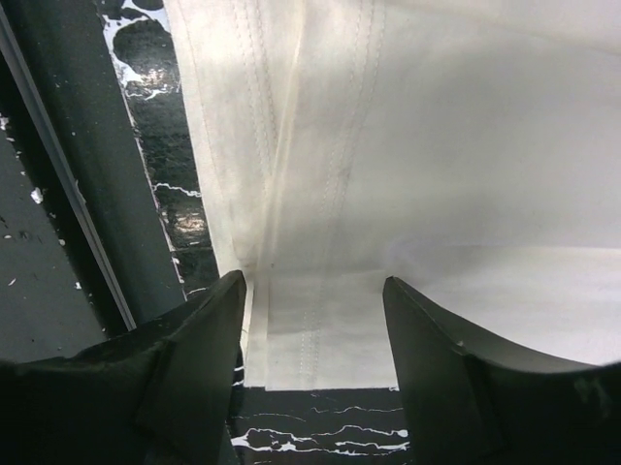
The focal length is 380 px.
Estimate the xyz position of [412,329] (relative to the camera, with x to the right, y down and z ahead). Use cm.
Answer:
(2.7, 2.5, 10.4)

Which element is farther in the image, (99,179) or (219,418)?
(99,179)

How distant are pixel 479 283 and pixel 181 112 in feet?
0.414

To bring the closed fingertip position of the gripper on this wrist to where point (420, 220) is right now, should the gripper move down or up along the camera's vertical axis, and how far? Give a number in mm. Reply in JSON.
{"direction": "up", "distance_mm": 25}

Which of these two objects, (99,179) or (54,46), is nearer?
(54,46)

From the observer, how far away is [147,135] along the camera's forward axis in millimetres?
130

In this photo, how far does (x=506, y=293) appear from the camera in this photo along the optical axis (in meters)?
0.150

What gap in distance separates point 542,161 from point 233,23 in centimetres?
10.5

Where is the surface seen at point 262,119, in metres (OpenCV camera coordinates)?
(-0.016, -0.037, 0.120)

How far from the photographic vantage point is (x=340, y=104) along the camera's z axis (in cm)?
11.3

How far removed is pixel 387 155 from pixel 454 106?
0.024 m

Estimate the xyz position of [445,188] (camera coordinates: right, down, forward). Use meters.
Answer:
(0.044, -0.016, 0.127)

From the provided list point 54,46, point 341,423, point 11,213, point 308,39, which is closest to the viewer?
point 308,39

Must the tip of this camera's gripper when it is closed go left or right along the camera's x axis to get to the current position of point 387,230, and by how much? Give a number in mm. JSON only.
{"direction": "right", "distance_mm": 28}

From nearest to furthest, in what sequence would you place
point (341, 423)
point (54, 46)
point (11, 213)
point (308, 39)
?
point (308, 39) < point (54, 46) < point (11, 213) < point (341, 423)

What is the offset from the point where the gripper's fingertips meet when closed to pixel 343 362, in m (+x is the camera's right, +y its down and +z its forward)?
(0.014, 0.036, 0.017)

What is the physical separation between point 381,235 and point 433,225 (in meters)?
0.018

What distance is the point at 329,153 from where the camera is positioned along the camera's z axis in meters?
0.122

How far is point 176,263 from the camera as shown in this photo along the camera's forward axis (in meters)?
0.159

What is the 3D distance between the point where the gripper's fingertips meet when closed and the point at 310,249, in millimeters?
18

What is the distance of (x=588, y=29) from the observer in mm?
103

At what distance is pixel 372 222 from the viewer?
0.437 feet

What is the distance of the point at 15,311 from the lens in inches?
6.84

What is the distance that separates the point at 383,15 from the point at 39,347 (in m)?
0.210

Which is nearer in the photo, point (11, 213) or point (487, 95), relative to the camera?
point (487, 95)

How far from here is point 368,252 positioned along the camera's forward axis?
14.0 cm

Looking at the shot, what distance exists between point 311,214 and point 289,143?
0.082 ft
